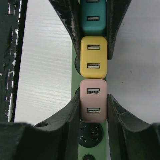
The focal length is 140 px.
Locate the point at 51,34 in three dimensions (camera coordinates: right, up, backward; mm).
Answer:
(-43, 71, -227)

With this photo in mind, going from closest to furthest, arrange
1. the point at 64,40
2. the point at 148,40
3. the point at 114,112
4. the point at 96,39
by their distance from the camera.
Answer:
the point at 114,112, the point at 96,39, the point at 148,40, the point at 64,40

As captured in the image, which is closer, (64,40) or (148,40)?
(148,40)

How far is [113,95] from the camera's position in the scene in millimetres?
213

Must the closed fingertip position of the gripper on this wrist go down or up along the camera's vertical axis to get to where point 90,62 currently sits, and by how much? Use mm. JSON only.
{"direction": "up", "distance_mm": 34}

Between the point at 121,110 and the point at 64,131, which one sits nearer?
the point at 64,131

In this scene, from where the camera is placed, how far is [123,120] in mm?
78

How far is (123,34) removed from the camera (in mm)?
207

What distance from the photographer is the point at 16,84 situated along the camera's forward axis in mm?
240

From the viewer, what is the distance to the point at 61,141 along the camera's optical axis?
59 millimetres

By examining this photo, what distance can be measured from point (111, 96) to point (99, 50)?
0.045m

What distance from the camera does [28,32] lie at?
9.22 inches

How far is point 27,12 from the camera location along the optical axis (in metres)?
0.234

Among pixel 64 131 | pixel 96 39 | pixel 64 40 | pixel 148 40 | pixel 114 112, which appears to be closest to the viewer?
pixel 64 131

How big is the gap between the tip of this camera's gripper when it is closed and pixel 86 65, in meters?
0.034

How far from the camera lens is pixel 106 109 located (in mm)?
131

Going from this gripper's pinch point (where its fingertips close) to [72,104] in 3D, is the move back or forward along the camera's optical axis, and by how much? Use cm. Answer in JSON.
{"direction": "back", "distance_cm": 3.6}

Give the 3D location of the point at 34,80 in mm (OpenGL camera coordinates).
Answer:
(-71, -1, -235)

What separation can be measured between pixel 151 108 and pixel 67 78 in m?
0.134

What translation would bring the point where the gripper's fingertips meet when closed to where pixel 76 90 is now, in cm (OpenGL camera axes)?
(-1.8, 0.4, -3.2)

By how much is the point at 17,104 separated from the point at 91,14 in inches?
7.23

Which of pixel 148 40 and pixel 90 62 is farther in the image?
pixel 148 40

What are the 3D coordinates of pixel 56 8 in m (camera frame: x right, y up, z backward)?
(-0.018, 0.055, -0.112)

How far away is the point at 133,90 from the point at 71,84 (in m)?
0.092

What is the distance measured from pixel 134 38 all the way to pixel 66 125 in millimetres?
178

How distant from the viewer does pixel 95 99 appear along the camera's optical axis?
0.131m

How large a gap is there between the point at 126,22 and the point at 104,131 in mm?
157
